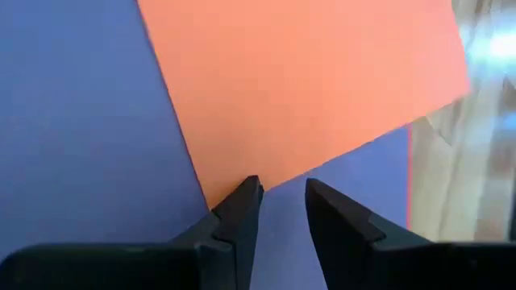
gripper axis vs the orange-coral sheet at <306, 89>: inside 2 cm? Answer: No.
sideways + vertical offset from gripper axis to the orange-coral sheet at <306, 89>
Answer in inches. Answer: Right 0.4 in, up 1.6 in.
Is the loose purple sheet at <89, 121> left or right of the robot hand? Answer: Left.
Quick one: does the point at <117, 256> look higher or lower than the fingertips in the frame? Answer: Lower.
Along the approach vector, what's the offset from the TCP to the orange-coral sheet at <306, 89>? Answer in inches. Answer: 0.9 in.
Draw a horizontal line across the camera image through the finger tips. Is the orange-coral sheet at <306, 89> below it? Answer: No.
